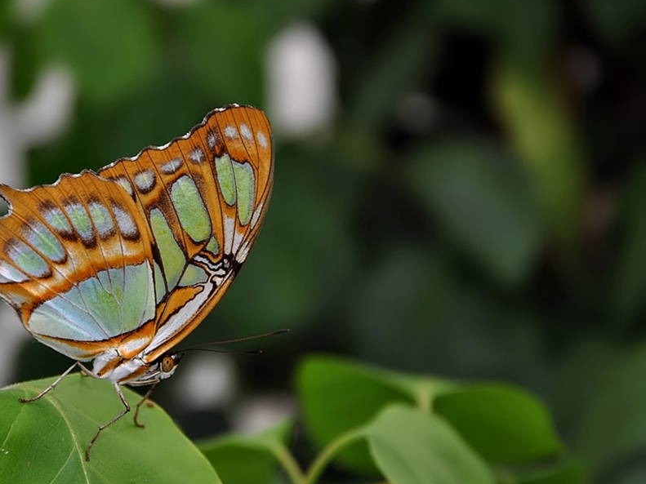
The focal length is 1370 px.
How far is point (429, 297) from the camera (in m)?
0.401
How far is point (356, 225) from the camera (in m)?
0.437
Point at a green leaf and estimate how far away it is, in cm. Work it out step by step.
Position in the image: (544, 142)
Edge pixels: (516, 59), (573, 256)
Size in pixels = sqrt((573 - 516)^2 + (256 - 59)^2) = 205 px
Actual size ≈ 6.1 cm
Depth = focal length * actual size / size in pixels = 1370 * 6.1 / 205 = 40.8 cm
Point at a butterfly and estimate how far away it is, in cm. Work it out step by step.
Position in the image: (134, 249)
Edge pixels: (28, 330), (271, 139)
Size in pixels = sqrt((271 - 28)^2 + (330 - 139)^2) = 309 px
Actual size ≈ 5.7 cm
Depth = focal length * actual size / size in pixels = 1370 * 5.7 / 309 = 25.3 cm
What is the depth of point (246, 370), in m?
0.455
